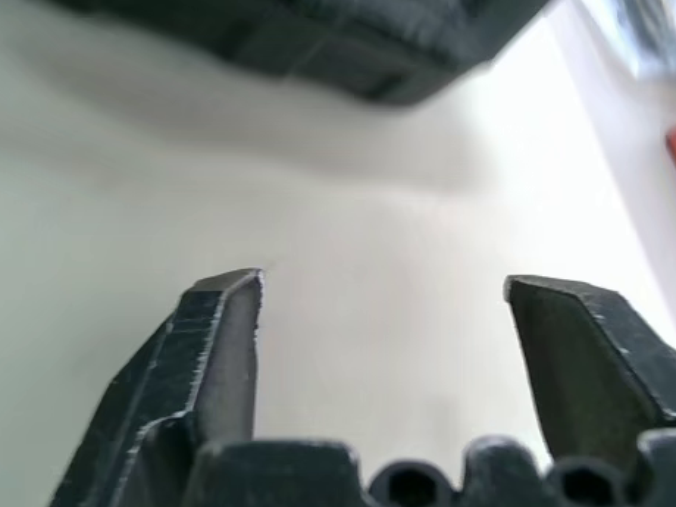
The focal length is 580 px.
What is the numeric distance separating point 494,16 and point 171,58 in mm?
85

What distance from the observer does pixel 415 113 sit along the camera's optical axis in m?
0.187

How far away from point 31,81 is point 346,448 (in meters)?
0.093

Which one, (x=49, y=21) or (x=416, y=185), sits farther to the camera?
(x=416, y=185)

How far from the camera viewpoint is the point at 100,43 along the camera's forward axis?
0.397 feet

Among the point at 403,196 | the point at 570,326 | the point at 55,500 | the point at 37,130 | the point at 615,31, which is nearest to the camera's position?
the point at 55,500

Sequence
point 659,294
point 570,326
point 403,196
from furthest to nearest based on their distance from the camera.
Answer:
point 659,294 → point 403,196 → point 570,326

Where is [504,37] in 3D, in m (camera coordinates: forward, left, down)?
(0.163, -0.047, -0.060)

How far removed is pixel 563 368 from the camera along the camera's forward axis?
83 millimetres

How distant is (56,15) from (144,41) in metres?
0.017

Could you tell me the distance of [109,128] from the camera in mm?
115

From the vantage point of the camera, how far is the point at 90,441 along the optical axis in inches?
2.42

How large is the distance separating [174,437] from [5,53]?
8.6 centimetres

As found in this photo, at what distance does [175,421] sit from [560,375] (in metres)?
0.055

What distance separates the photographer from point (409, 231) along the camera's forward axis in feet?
0.525

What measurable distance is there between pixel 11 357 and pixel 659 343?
9.1 cm

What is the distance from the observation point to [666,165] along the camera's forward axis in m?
0.329

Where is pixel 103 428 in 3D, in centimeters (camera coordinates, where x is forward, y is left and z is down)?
(6.3, 2.5, 1.9)

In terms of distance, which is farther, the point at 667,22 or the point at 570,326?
the point at 667,22

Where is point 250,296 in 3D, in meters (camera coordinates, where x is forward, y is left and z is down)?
(0.102, 0.015, 0.007)

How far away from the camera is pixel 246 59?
140 millimetres

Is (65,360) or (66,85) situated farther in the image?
(66,85)

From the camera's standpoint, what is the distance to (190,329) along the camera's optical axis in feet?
0.248
